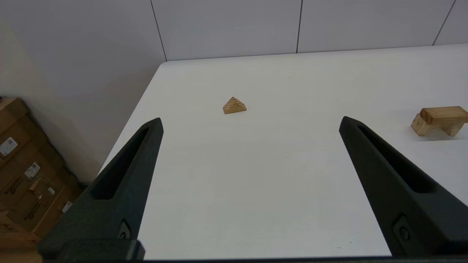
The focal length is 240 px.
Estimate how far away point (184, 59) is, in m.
0.72
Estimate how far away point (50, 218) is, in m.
1.06
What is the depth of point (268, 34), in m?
0.68
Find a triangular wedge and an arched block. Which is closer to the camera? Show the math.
Triangular wedge: pixel (234, 106), depth ≈ 49.6 cm
Arched block: pixel (422, 128), depth ≈ 40.3 cm
Comparison: 40.3 < 49.6
Answer: arched block
